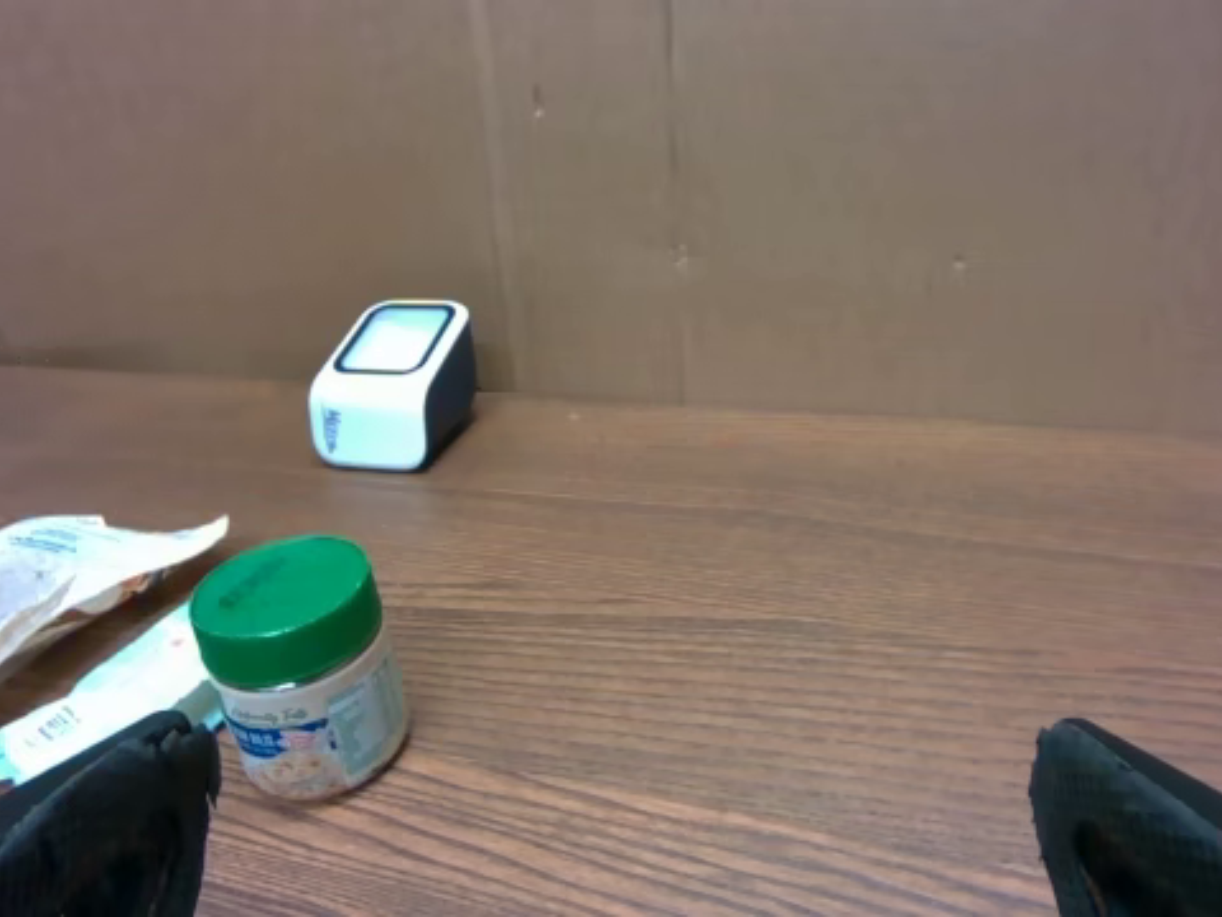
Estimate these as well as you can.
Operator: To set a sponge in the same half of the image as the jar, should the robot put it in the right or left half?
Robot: left
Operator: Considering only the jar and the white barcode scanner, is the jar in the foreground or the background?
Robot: the foreground
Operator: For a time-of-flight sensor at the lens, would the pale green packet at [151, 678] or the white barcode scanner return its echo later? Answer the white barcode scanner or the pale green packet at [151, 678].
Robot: the white barcode scanner
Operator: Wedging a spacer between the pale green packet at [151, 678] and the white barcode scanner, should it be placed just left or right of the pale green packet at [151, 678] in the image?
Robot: right
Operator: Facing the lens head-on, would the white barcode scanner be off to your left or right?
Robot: right
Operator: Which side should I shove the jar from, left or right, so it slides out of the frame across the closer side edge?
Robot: right
